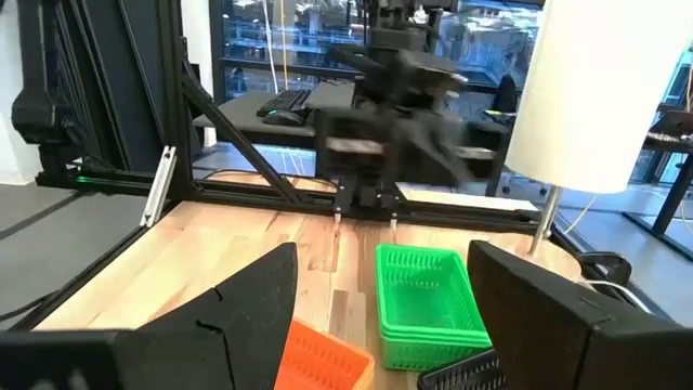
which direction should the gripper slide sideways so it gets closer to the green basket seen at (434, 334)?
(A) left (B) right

B

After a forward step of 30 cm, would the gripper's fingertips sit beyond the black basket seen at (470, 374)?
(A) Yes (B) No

A

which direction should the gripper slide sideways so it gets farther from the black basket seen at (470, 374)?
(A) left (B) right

A

